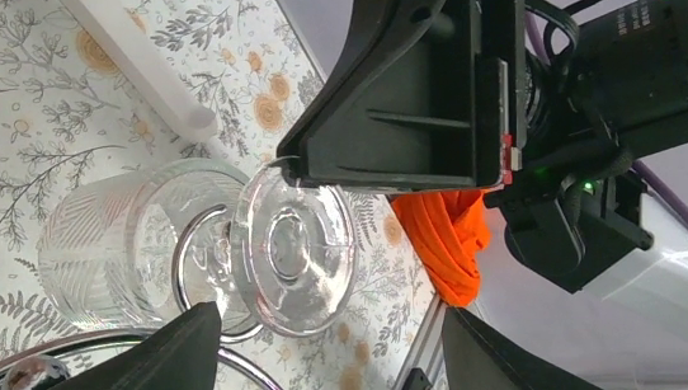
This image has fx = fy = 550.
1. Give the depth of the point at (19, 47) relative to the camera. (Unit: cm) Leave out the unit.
39.1
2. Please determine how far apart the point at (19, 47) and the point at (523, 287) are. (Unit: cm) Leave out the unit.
70.2
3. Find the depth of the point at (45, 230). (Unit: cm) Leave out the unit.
37.1
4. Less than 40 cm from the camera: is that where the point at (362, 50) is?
Yep.
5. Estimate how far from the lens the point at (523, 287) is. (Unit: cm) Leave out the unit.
81.7
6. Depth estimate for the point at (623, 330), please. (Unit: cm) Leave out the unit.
77.9
